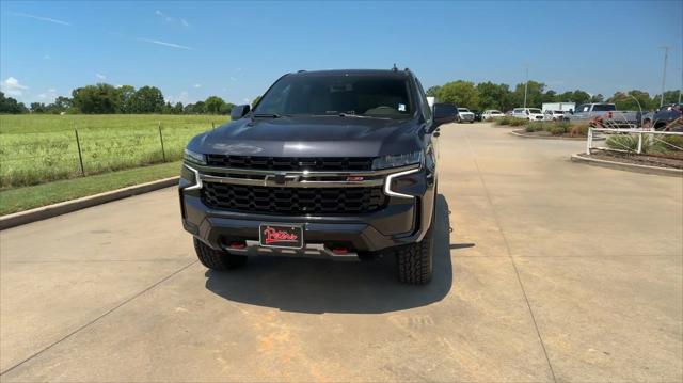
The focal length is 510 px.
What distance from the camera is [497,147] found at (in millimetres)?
18547

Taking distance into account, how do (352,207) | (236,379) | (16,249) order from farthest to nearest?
(16,249), (352,207), (236,379)

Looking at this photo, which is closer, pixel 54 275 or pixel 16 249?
pixel 54 275

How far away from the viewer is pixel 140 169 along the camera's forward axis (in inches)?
480

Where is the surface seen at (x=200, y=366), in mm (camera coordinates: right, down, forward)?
(-837, 1036, 3020)

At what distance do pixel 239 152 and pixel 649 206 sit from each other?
21.5 feet

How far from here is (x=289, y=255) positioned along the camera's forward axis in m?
3.58

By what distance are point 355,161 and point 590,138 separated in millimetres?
12517

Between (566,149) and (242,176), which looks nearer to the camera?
(242,176)

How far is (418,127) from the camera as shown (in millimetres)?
4145

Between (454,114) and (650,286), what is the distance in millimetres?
2208

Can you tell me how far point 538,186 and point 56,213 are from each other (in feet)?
26.4

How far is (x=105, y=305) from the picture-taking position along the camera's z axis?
3.96 metres

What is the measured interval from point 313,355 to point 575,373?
1.53 meters

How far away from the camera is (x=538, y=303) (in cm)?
391

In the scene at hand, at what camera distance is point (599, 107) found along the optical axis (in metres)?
33.2

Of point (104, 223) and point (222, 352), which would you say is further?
point (104, 223)

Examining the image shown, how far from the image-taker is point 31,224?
6.85 meters

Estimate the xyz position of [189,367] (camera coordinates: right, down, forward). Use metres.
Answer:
(-0.90, 1.04, 3.01)

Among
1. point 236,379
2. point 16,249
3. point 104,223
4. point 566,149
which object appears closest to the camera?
point 236,379

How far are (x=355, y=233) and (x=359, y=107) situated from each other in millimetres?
1732

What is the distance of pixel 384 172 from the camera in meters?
3.44

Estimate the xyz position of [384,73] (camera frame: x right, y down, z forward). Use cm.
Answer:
(45, -122, 527)
